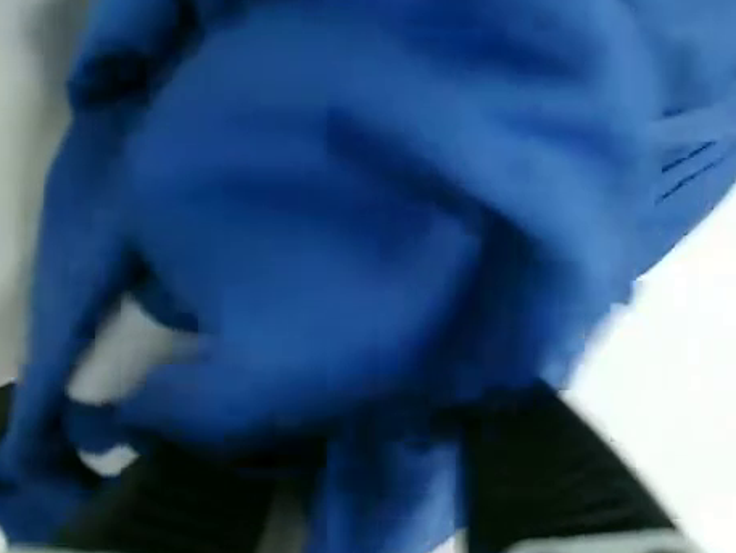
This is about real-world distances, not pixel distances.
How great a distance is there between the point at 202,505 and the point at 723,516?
0.17 metres

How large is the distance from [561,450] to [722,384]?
107mm

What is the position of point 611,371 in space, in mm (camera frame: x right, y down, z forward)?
(61, 24, 182)

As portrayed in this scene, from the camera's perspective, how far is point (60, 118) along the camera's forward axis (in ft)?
0.41

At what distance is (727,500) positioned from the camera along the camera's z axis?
0.657ft

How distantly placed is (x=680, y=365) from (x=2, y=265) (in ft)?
0.50

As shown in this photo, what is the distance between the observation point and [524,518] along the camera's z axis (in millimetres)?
85

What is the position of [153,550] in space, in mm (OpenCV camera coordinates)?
(-23, 30, 83)

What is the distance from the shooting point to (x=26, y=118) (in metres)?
0.12

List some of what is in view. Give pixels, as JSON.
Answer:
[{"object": "blue shirt", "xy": [421, 171]}]

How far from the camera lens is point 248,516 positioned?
0.09 meters

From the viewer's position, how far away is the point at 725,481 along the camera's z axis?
19.7 centimetres

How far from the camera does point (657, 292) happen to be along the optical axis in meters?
0.17

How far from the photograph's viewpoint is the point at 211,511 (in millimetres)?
90
